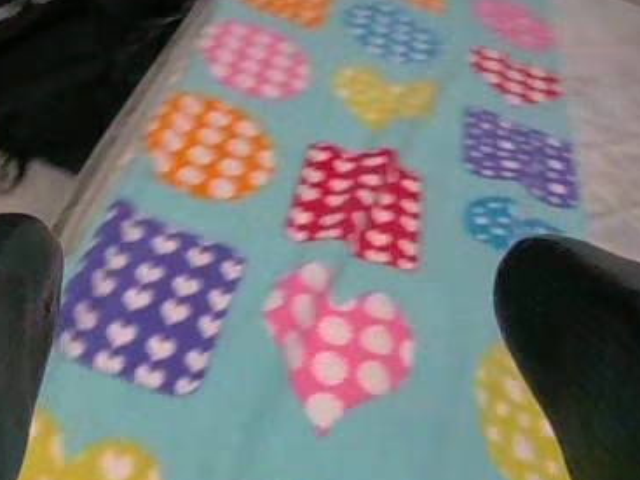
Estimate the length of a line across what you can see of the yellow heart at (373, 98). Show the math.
Actual size ≈ 11.1 cm
Endpoints: (335, 90), (429, 111)
Size in the image = √((429 - 335)² + (111 - 90)²) = 96 px
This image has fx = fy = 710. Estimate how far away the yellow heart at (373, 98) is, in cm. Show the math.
Depth = focal length · actual size / size in the image = 710 · 11.1 / 96 = 82.1 cm
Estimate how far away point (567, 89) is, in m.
0.950
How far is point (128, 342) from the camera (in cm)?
47.8
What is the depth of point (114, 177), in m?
0.580
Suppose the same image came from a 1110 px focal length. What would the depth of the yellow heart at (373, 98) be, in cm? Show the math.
Depth = focal length · actual size / size in the image = 1110 · 11.1 / 96 = 128.3 cm
